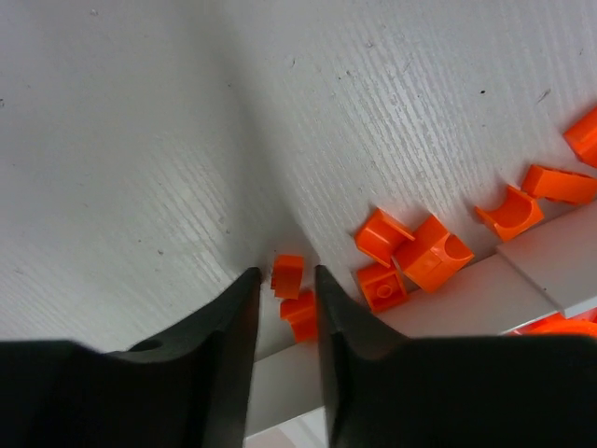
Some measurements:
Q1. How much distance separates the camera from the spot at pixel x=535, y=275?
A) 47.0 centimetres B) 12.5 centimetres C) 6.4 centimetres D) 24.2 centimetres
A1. B

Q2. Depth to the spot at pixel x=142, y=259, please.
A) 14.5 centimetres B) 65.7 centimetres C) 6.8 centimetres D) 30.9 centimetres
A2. A

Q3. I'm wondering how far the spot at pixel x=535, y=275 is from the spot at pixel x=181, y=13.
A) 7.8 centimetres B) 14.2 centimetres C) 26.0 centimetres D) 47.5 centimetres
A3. B

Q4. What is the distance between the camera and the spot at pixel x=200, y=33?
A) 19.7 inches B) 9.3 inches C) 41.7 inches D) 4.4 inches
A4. D

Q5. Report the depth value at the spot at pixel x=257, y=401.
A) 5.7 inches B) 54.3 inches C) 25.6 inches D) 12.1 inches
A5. A

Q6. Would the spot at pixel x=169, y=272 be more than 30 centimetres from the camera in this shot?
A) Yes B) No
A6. B

